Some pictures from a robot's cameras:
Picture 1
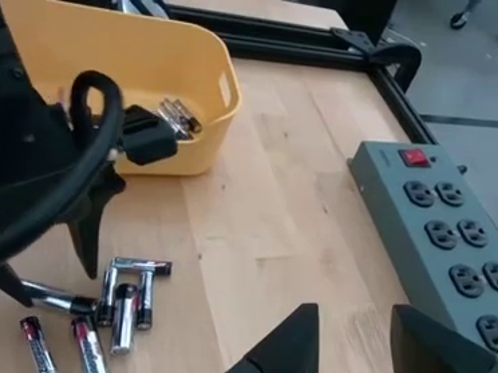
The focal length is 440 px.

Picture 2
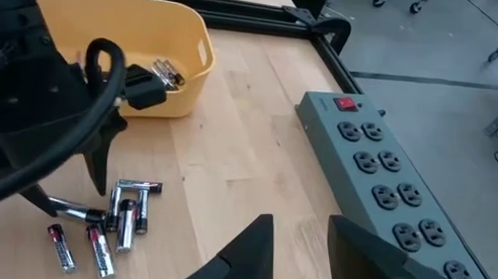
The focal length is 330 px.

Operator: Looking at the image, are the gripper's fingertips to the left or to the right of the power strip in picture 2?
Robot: left
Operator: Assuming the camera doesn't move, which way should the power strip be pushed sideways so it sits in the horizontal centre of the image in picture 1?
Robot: left
